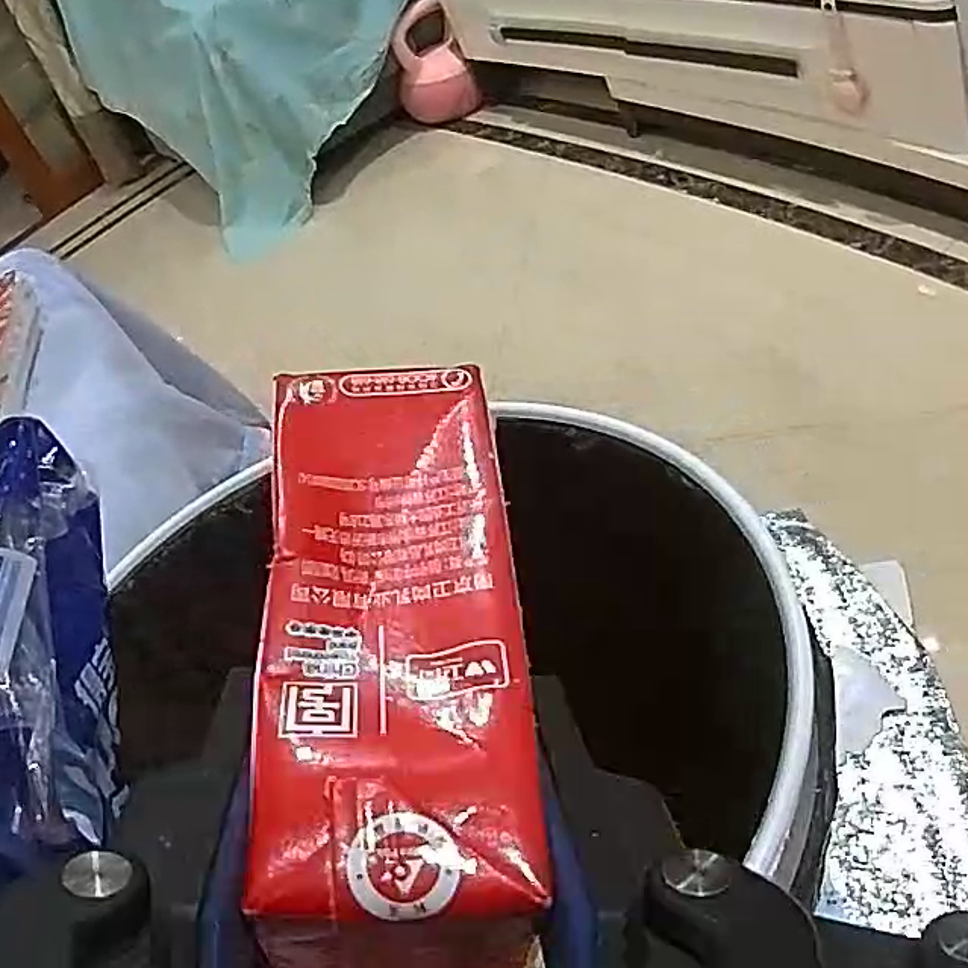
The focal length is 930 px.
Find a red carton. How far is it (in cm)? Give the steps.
Position in the image: (390, 630)
Endpoints: (256, 689), (529, 689)
Span in pixels = 529 − 256 = 273 px
Physical span ≈ 3.1 cm
Depth = focal length × physical span / span in pixels = 930 × 3.1 / 273 = 10.6 cm
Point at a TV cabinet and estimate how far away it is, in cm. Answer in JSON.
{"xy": [746, 23], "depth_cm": 106.9}
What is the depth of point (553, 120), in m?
1.673
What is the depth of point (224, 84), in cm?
169.0
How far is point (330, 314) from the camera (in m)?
1.487
